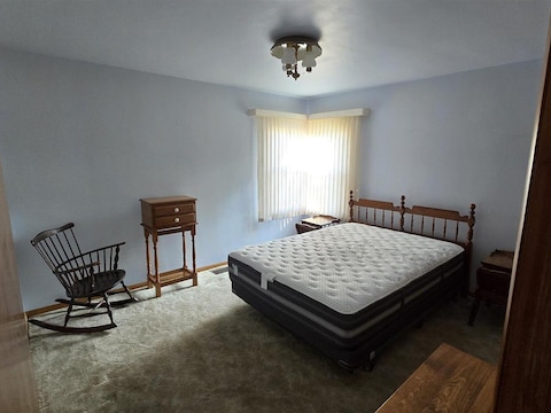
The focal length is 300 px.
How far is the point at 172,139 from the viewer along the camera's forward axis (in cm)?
348

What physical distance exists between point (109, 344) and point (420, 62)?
3.62m

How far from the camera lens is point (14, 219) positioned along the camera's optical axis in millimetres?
2678

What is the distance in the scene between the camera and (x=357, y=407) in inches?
70.7

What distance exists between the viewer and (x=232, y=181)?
4.09 meters

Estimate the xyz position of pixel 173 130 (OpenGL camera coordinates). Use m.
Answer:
(-1.17, 0.89, -3.47)

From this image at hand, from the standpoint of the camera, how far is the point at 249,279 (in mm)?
2692

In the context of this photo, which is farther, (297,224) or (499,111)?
(297,224)

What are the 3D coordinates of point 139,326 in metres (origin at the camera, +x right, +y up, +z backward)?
(-1.20, -1.07, -2.66)

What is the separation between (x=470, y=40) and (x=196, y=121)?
283 centimetres

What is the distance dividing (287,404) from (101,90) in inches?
125

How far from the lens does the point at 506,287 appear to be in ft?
7.93

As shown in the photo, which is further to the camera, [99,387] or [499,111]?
[499,111]

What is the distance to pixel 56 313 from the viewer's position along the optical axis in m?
2.86

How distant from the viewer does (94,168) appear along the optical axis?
3.03m

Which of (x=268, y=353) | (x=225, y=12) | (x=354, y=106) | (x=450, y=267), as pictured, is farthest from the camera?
(x=354, y=106)

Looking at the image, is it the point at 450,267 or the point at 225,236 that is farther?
the point at 225,236

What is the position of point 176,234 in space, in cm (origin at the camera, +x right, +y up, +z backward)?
(-121, -35, -366)

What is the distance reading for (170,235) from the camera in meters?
3.61

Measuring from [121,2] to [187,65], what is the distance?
1.21m

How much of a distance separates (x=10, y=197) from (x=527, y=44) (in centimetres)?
438

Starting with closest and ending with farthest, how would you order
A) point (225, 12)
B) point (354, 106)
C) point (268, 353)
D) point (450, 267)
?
point (225, 12) → point (268, 353) → point (450, 267) → point (354, 106)

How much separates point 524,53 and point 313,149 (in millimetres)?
2696
